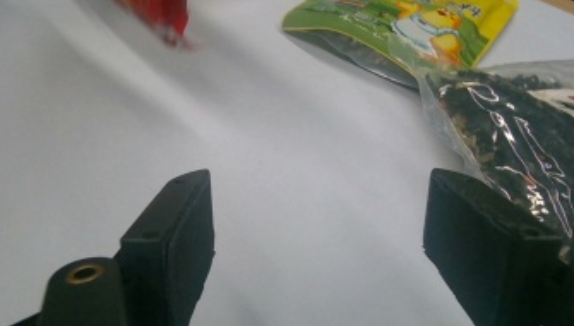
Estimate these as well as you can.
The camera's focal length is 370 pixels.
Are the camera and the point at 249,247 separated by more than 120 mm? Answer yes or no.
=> Yes
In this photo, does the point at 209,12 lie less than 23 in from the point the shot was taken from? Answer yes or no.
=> Yes
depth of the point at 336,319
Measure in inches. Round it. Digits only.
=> 6
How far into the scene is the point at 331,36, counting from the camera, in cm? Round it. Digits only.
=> 28
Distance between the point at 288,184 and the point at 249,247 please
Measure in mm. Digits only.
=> 43
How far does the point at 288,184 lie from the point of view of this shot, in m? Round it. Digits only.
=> 0.20
